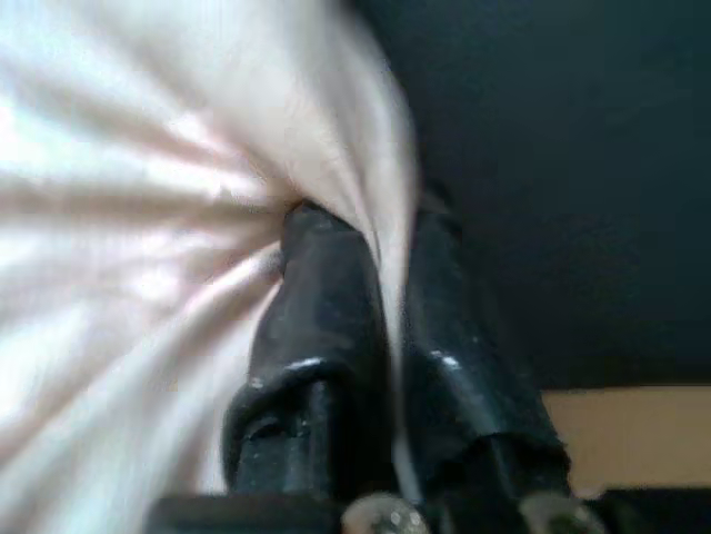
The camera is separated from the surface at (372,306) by 5.8 cm.
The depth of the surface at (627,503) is 5.7 cm.
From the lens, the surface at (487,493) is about 6.5 cm away.
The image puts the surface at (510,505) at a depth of 6.1 cm.
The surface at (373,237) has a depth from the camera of 6.5 cm.
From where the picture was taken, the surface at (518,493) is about 6.8 cm away.
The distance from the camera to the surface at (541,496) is 6.1 cm.
